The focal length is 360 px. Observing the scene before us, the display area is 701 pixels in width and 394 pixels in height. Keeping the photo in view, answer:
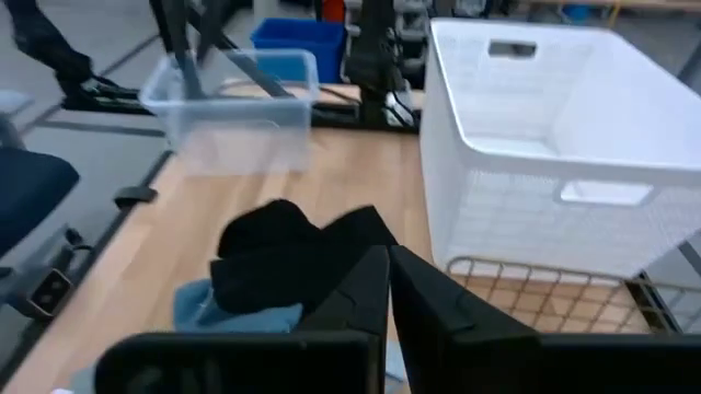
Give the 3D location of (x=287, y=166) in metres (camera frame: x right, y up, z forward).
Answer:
(-0.113, 0.056, 0.616)

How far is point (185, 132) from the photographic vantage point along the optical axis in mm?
540

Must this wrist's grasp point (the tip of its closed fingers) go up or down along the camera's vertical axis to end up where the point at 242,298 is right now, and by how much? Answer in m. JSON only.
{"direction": "down", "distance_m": 0.090}

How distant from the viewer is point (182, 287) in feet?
1.433

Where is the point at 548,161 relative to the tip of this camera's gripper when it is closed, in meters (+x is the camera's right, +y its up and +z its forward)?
(0.167, 0.053, 0.212)

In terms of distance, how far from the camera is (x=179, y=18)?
0.583 m

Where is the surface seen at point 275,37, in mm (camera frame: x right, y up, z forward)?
(-516, 1081, 2366)

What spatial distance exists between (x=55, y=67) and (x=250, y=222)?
57.3 centimetres

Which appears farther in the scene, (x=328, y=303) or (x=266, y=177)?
(x=266, y=177)

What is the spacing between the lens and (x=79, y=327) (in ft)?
1.342

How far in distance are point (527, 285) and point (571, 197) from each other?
166 millimetres

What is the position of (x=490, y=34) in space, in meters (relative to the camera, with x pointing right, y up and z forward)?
(0.228, 0.273, 0.583)

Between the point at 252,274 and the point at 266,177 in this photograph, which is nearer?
the point at 252,274

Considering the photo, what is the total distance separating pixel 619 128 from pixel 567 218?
0.245 m

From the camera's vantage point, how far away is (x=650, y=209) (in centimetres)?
35.7

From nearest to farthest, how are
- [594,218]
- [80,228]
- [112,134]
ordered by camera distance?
1. [594,218]
2. [80,228]
3. [112,134]

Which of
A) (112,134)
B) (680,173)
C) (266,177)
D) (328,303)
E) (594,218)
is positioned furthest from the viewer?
(112,134)

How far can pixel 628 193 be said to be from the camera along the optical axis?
36.8 centimetres

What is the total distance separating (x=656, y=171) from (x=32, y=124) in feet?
9.977

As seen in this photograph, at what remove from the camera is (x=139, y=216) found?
1.770ft

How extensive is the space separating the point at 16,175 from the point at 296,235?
3.498 feet

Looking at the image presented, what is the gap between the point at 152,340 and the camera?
0.115ft

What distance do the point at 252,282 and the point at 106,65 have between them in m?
3.352

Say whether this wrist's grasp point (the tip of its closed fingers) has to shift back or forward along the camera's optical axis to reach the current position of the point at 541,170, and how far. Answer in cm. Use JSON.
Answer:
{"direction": "forward", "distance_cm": 22.0}

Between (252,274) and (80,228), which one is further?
(80,228)

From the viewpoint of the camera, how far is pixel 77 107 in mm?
743

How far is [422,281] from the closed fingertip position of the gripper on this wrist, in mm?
31
